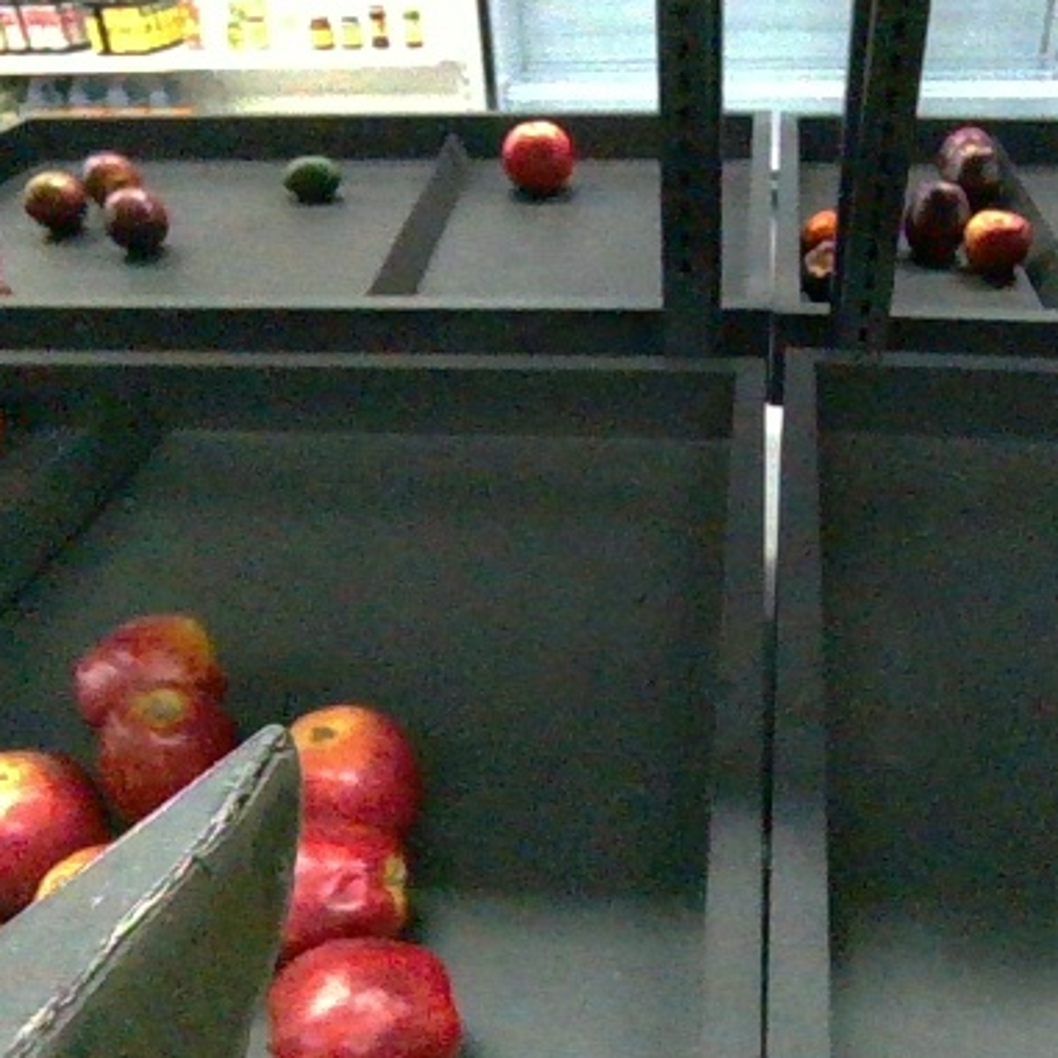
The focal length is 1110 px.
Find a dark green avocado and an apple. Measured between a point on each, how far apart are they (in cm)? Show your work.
Dark green avocado: pixel (315, 179), depth ≈ 148.8 cm
Apple: pixel (537, 156), depth ≈ 149.1 cm
Offset across the image ≈ 30.2 cm
Depth offset = 149.1 - 148.8 = 0.3 cm
Straight-line distance = sqrt(offset across the image^2 + depth offset^2) = sqrt(30.2^2 + 0.3^2) = 30.2 cm
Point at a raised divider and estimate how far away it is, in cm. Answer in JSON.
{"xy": [770, 684], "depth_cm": 66.4}
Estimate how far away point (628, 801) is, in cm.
62.2
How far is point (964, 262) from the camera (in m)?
1.26
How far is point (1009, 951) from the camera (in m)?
0.54
